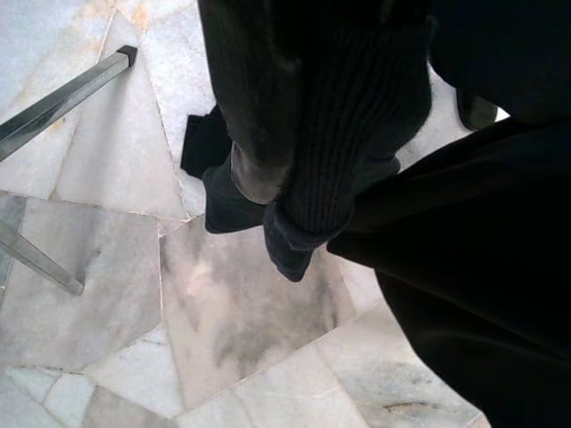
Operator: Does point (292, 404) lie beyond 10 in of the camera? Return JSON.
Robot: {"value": true}
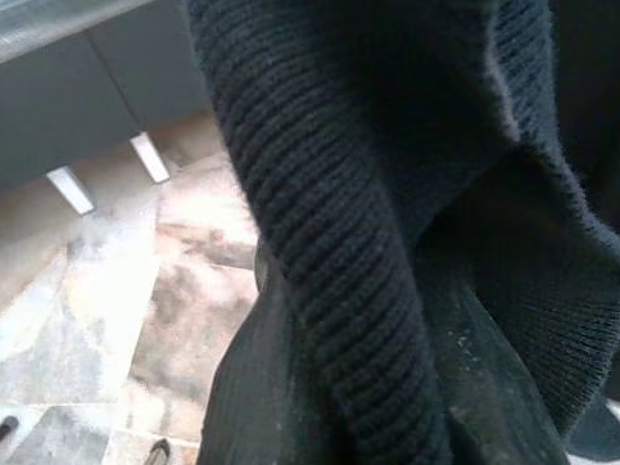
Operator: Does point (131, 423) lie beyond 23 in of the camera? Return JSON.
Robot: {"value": true}
